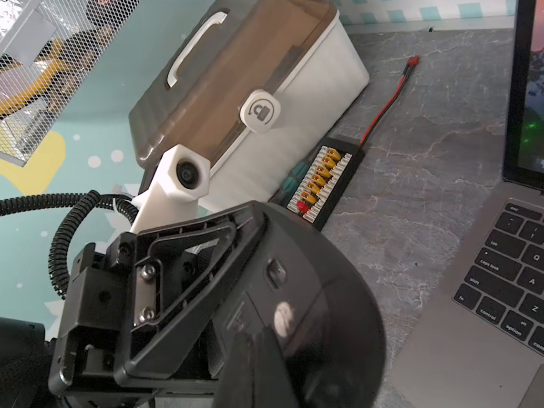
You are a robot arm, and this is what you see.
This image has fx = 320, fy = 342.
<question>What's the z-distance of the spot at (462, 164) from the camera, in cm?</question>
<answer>around 37.0 centimeters</answer>
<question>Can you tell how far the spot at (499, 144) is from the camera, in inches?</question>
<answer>around 13.9 inches</answer>
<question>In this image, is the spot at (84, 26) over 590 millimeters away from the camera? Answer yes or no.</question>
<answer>no</answer>
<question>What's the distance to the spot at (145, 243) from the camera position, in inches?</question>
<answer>around 6.7 inches</answer>
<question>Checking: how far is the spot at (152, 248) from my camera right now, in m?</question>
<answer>around 0.161 meters</answer>
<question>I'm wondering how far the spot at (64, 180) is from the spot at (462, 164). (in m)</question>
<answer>around 0.579 meters</answer>
